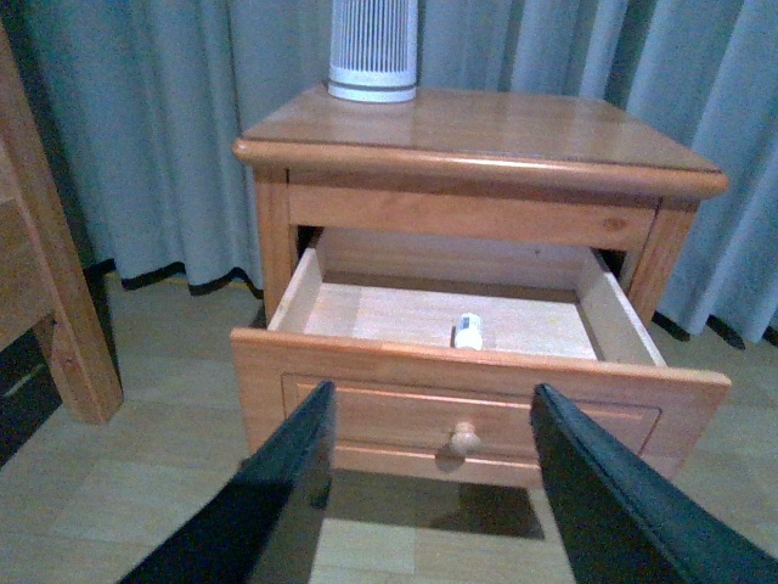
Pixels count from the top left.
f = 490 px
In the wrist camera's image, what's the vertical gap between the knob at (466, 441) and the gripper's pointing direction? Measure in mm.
About 215 mm down.
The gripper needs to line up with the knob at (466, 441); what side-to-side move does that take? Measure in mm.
52 mm to the right, more or less.
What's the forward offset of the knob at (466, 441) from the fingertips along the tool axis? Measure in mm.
I'd say 194 mm.
